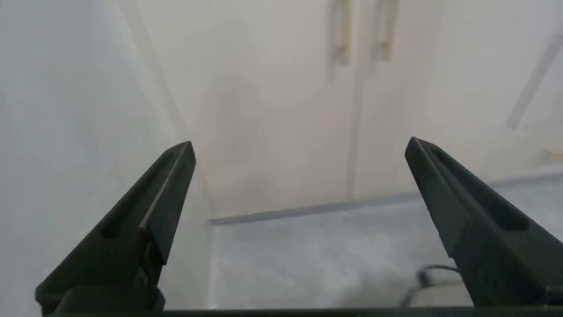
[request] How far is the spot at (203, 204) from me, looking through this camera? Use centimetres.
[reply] 80.0 centimetres
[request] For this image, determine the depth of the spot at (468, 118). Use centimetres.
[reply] 71.5 centimetres
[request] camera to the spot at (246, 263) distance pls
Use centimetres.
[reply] 86.3 centimetres
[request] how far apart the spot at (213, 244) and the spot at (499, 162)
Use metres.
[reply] 0.892 metres
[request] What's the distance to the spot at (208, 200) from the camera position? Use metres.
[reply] 0.794 metres
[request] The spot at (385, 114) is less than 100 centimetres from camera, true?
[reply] yes
